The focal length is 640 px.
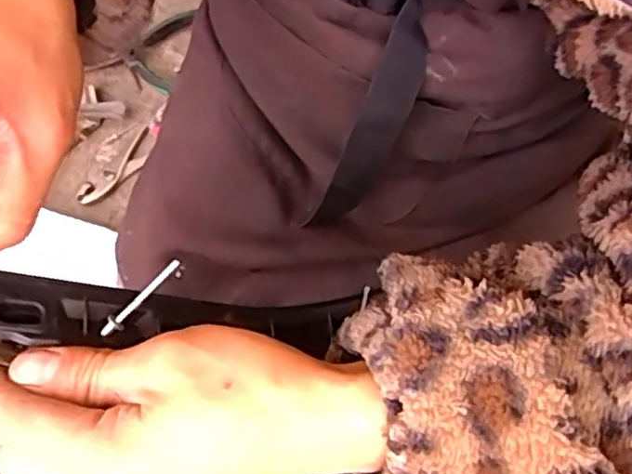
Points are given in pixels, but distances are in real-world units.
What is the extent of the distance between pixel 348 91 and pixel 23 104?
0.296 m

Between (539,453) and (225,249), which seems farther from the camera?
(225,249)

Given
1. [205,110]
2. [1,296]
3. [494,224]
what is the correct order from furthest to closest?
[205,110]
[494,224]
[1,296]

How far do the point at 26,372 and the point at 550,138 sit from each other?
1.227 feet

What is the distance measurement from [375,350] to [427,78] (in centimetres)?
24.5

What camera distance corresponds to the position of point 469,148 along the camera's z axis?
460mm

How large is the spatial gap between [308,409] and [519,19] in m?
0.290

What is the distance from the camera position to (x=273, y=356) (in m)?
0.231

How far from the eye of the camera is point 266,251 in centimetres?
58.1

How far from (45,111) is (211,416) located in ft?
0.382

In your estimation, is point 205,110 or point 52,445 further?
point 205,110

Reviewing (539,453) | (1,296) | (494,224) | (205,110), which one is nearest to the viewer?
(539,453)

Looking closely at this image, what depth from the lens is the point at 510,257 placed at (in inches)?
10.93

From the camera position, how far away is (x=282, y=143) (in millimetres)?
566

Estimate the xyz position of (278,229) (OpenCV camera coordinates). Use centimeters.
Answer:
(-3.3, -0.7, 57.7)

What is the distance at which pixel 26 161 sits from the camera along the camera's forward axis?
0.221 metres

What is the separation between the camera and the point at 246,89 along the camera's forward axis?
554mm

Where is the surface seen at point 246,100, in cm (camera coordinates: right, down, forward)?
(-6.0, -11.8, 56.3)

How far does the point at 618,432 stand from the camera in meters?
0.238

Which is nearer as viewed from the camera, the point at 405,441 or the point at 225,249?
the point at 405,441

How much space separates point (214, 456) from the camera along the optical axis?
0.704 ft

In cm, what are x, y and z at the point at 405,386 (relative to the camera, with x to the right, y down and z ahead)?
(3.0, 5.0, 21.4)

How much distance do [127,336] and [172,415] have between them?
7.2 cm
